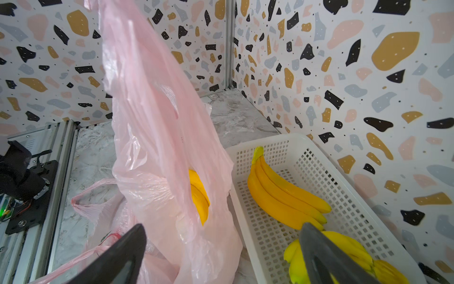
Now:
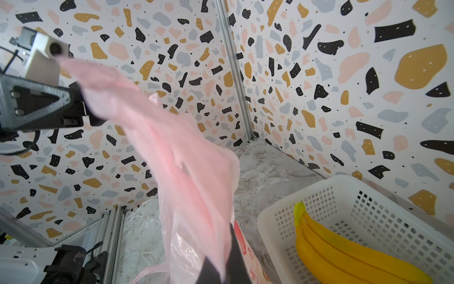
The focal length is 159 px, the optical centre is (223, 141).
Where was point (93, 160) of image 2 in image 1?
[34, 54]
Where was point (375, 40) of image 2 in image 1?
[374, 10]
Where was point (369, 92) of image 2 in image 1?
[347, 64]
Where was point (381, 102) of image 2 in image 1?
[352, 76]
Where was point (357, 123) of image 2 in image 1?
[327, 91]
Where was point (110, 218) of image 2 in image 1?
[59, 131]
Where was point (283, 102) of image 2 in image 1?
[270, 54]
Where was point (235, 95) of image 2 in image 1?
[223, 32]
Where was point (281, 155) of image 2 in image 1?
[252, 109]
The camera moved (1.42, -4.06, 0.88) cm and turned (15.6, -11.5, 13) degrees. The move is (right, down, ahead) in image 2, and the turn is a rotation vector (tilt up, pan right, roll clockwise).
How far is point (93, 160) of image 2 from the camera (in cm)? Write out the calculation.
Same point in image 1: (34, 54)
Lens distortion: small, but non-square pixels can throw off triangulation
Estimated depth: about 63.8 cm
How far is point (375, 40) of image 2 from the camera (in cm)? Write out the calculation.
Same point in image 1: (374, 10)
Lens distortion: small, but non-square pixels can throw off triangulation
Estimated depth: about 29.3 cm
